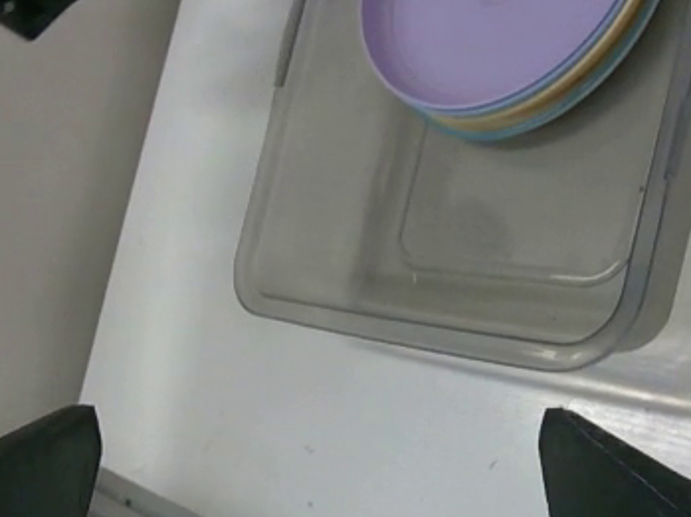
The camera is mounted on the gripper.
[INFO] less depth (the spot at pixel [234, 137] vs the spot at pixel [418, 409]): The spot at pixel [418, 409]
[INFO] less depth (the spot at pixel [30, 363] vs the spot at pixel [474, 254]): The spot at pixel [474, 254]
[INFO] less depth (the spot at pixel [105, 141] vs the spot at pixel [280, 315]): The spot at pixel [280, 315]
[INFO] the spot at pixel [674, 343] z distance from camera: 40.1 cm
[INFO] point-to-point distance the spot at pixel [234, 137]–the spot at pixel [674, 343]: 48.4 cm
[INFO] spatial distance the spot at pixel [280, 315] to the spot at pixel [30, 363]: 48.9 cm
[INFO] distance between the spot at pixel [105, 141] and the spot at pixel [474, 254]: 57.1 cm
